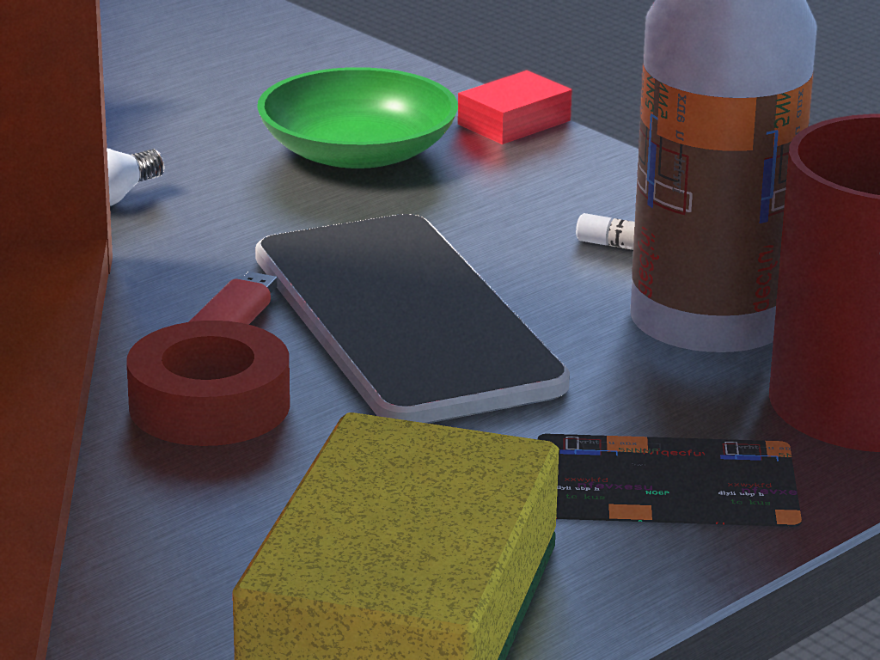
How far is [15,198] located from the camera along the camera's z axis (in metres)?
0.973

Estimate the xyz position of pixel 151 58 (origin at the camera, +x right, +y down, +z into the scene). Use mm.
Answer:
(-133, -126, 1188)

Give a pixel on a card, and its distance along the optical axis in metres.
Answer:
(675, 480), 0.856 metres

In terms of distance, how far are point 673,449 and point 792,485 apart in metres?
0.044

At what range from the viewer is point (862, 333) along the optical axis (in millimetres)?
857

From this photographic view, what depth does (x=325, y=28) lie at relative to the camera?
1.224 meters

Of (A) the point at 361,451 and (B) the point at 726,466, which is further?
(B) the point at 726,466

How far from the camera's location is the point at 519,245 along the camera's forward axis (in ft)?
3.334

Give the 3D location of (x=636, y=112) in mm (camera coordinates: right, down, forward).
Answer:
(273, -303, 3582)

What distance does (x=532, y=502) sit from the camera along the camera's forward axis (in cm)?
77.4

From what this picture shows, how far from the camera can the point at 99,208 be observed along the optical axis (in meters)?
0.976

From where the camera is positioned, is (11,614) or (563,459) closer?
(11,614)

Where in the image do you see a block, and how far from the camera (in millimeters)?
(514, 106), 1104 millimeters

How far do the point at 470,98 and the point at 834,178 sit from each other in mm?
249

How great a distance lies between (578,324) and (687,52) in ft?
0.393

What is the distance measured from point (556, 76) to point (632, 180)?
2.643m

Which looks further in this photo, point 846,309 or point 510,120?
point 510,120

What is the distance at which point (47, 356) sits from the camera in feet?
2.947

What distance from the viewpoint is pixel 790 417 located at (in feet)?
2.921
